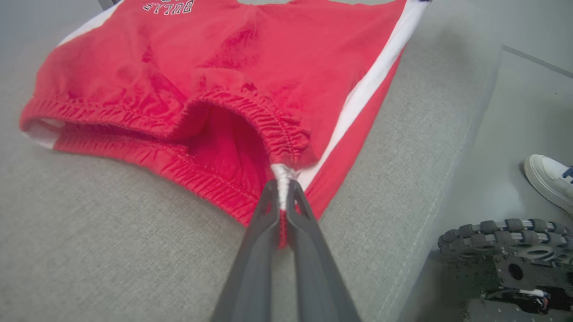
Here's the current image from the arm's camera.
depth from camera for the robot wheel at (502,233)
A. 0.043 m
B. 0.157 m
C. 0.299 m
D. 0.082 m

C. 0.299 m

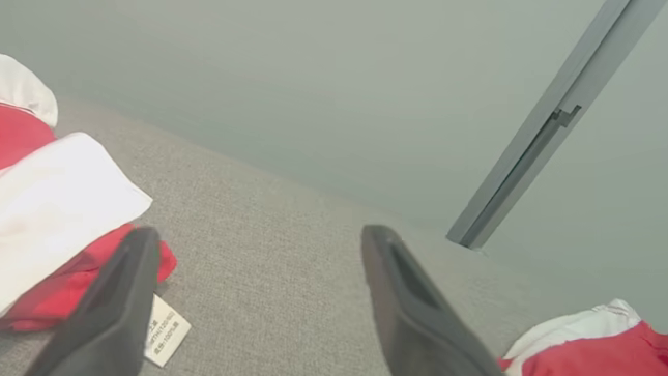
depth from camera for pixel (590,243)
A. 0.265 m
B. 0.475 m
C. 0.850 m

C. 0.850 m

